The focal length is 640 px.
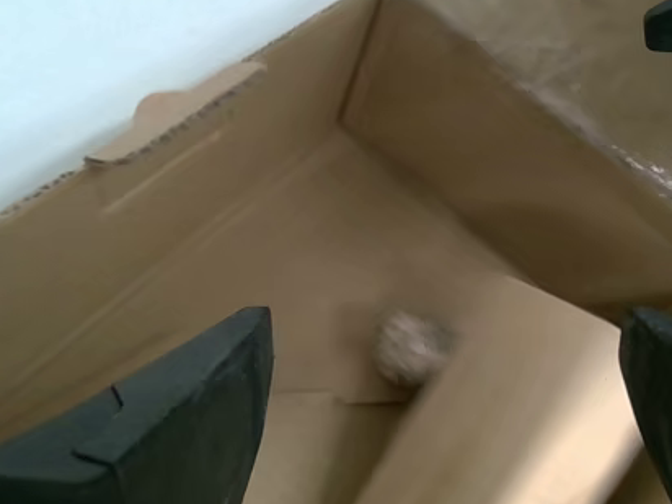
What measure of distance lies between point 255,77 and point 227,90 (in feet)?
0.04

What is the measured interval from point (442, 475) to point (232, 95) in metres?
0.15

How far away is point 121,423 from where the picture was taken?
2.82 inches

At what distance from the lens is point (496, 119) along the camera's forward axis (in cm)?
28.6

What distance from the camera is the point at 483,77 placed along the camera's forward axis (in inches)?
10.80

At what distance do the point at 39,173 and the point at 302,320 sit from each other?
0.14 meters

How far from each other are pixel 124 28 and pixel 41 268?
19.6 centimetres

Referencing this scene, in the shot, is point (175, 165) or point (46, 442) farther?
point (175, 165)

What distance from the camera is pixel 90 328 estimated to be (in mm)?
280

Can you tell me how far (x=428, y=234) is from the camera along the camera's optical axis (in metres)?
0.34

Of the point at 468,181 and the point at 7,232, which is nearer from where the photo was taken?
the point at 7,232

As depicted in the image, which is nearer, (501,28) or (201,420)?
(201,420)

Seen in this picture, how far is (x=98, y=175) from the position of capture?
203 mm

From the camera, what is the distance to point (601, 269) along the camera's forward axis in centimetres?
30.8

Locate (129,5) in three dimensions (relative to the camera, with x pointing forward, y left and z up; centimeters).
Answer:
(36.9, 11.8, 14.1)

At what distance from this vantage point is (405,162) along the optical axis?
34.9 cm

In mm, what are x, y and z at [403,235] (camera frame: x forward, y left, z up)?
(340, -36, 9)

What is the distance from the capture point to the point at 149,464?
70mm

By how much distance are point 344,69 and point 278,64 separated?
6.9cm

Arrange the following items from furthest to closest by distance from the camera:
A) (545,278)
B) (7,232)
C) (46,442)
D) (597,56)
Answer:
1. (545,278)
2. (597,56)
3. (7,232)
4. (46,442)

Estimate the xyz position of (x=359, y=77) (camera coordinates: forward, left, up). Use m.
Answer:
(0.324, -0.012, 0.089)

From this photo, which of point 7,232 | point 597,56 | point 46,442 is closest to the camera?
point 46,442

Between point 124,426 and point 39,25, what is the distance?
1.119 ft
